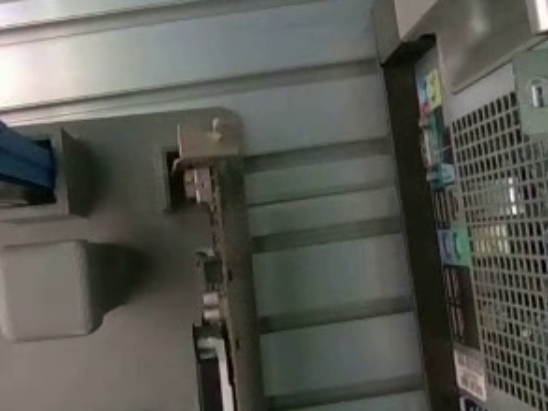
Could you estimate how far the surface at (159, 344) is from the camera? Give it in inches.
Roughly 14.0in.
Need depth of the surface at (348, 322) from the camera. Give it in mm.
That's 365mm.
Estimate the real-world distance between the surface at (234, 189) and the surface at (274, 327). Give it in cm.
Around 7.2cm.
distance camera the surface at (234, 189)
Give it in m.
About 0.360m.
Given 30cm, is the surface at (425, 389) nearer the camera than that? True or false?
false
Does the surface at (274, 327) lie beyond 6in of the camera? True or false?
true
